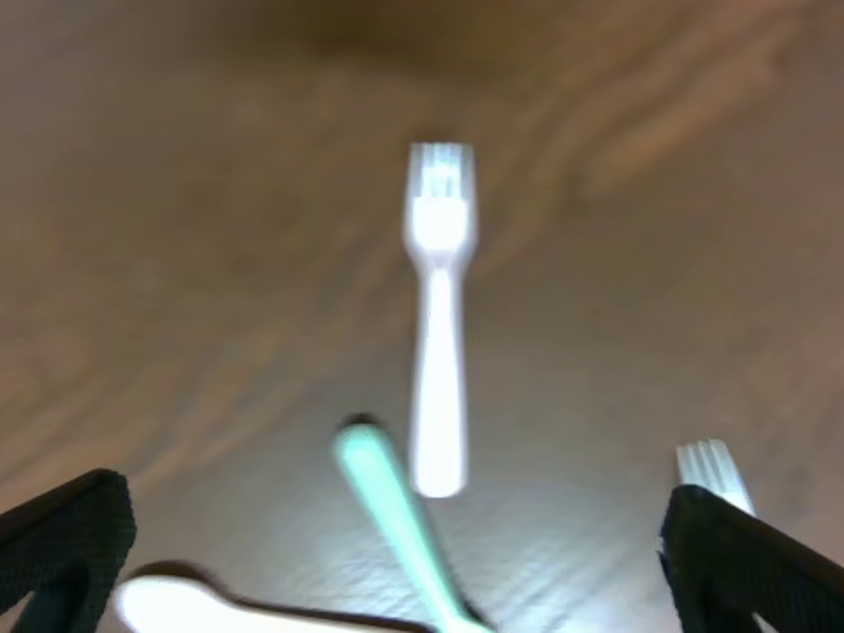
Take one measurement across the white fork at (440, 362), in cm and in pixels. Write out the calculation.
Real span ~ 16.5 cm
Opposite edges: (440, 143), (440, 496)
Span in pixels = 496 - 143 = 353 px
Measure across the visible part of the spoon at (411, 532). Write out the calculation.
Real span ~ 2.1 cm
Opposite edges: (389, 544), (428, 524)
Span in pixels = sqrt((428 - 389)**2 + (544 - 524)**2) = 44 px
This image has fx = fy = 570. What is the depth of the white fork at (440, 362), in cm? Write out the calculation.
Distance from the camera = focal length * real span / span in pixels = 570 * 16.5 / 353 = 26.6 cm
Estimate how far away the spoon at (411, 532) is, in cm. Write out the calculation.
Distance from the camera = focal length * real span / span in pixels = 570 * 2.1 / 44 = 27.2 cm
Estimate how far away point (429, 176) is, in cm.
25.8
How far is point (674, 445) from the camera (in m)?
0.265
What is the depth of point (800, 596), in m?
0.065
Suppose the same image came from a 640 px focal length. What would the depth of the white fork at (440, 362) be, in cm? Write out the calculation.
Distance from the camera = focal length * real span / span in pixels = 640 * 16.5 / 353 = 29.9 cm
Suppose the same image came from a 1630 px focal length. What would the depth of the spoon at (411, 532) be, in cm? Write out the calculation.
Distance from the camera = focal length * real span / span in pixels = 1630 * 2.1 / 44 = 77.8 cm
